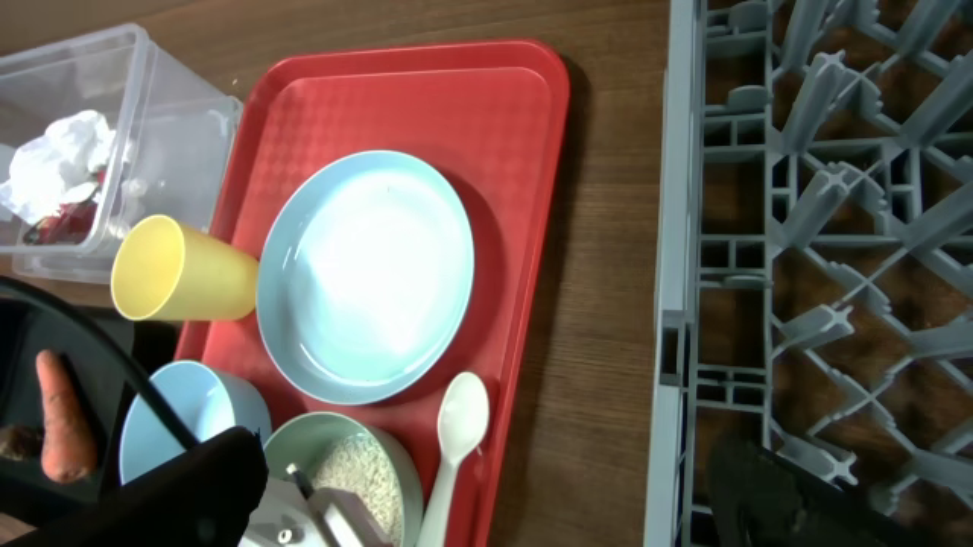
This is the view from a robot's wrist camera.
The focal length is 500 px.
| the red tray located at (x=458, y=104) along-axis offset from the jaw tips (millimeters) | 320 |
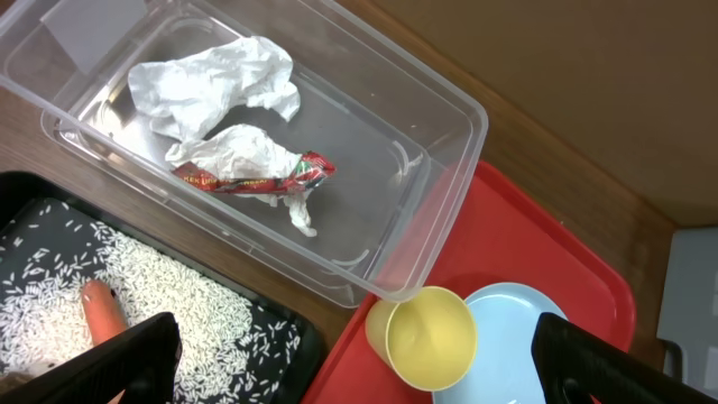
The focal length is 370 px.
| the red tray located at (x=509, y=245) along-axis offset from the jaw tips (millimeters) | 282 |
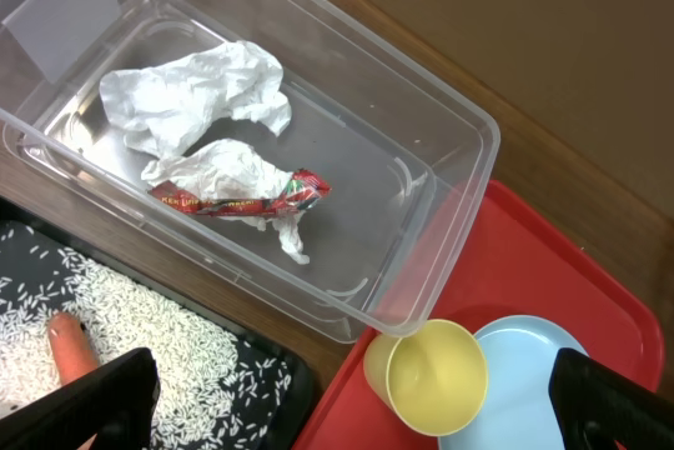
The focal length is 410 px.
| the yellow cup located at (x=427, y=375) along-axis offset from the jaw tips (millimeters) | 168 |
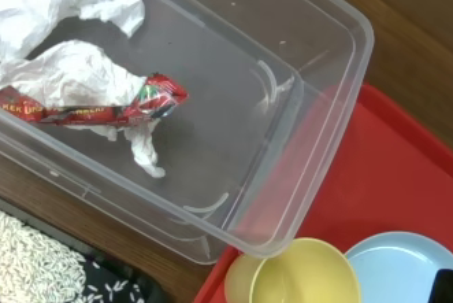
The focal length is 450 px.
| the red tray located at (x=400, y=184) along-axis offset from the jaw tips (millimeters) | 284 |
